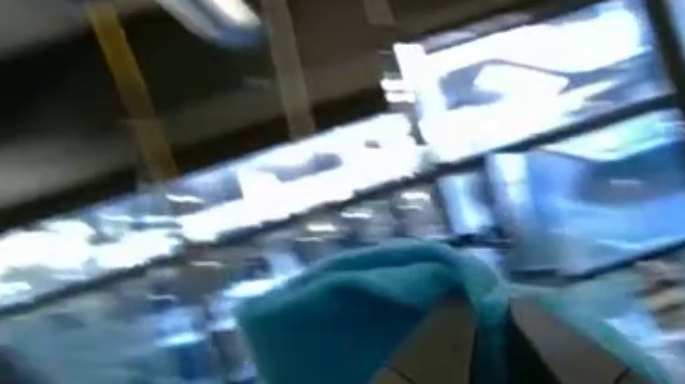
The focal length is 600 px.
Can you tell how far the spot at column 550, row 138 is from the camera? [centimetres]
297
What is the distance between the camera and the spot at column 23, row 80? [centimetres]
347
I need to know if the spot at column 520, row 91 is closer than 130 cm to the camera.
No
